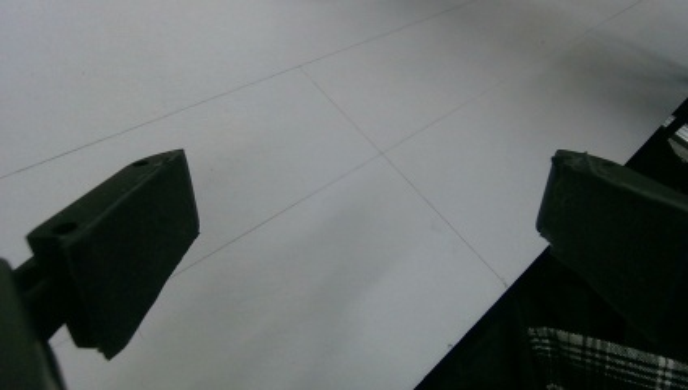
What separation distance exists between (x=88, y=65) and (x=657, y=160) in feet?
1.40

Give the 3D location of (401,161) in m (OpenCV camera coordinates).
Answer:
(0.037, -0.022, 0.229)

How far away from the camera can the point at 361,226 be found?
0.652ft

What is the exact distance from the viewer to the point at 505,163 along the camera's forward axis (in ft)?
0.80

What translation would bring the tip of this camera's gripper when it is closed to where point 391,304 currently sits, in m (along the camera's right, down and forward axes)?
(0.020, 0.060, 0.071)

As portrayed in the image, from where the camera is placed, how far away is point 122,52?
23.2 centimetres

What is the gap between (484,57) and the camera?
0.997 ft

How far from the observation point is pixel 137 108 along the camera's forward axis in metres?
0.21

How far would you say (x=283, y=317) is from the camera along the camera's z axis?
0.544 feet

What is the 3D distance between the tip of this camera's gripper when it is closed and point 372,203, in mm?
101

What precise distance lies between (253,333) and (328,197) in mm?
83

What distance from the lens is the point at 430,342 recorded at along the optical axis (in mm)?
173

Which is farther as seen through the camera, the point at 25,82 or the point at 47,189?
the point at 25,82

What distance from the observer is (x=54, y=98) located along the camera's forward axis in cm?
20.5

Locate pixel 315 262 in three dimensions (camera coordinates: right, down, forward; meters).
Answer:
(-0.015, 0.035, 0.183)

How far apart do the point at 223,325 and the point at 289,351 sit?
32mm

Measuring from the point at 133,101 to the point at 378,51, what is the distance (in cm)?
18.0

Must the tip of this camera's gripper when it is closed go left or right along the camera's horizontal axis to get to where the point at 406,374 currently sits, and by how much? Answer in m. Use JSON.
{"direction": "right", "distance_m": 0.024}

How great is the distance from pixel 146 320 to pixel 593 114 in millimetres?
348

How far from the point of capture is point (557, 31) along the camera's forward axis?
349mm

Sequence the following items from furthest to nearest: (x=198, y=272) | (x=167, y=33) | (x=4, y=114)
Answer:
(x=167, y=33) → (x=4, y=114) → (x=198, y=272)

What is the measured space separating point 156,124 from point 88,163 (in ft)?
0.14

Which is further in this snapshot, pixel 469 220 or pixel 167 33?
pixel 167 33

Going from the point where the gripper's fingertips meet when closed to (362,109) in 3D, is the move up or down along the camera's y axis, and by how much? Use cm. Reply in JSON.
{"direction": "up", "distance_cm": 5.5}

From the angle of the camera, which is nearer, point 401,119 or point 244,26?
point 401,119

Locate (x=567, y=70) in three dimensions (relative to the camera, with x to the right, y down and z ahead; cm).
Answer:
(20.3, -11.3, 31.8)

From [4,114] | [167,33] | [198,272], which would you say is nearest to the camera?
[198,272]
